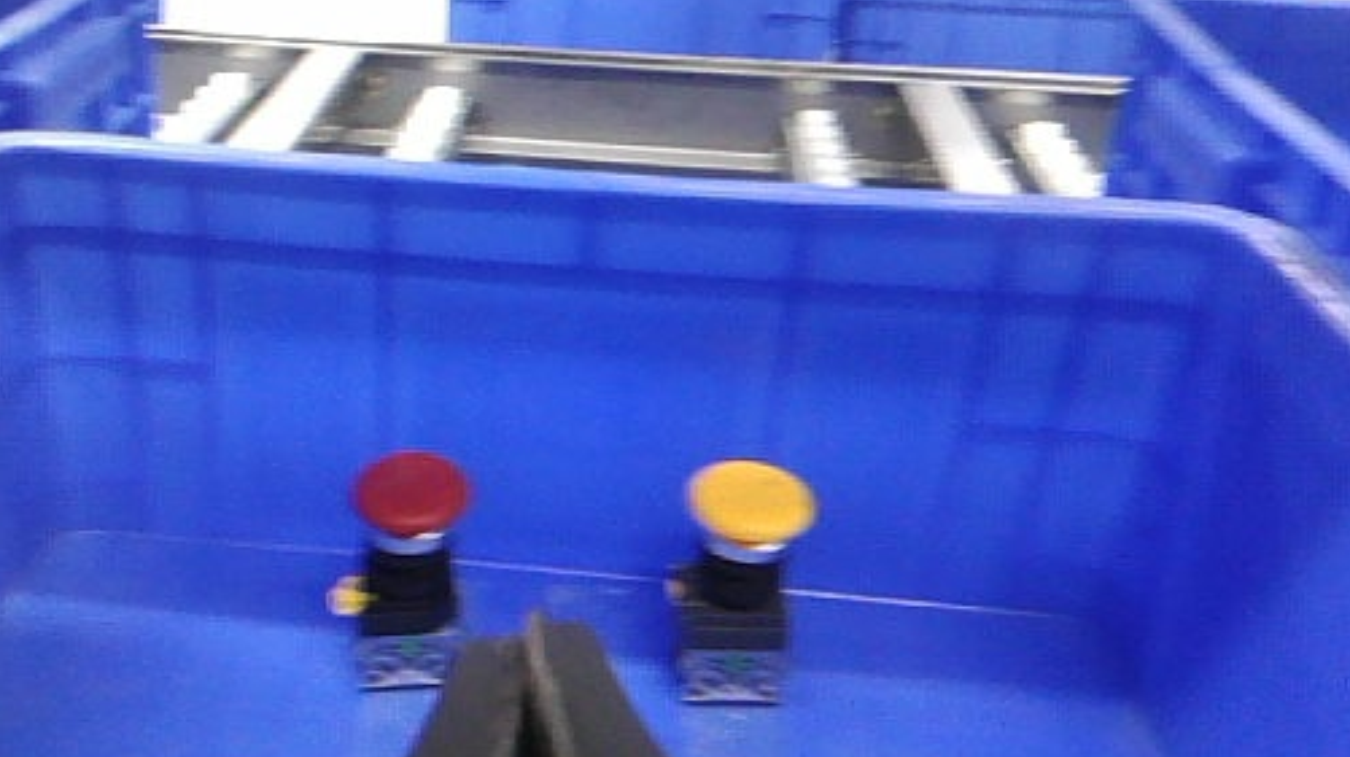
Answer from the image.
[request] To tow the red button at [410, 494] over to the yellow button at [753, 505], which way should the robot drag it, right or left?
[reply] right
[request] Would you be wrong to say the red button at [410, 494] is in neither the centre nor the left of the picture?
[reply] yes
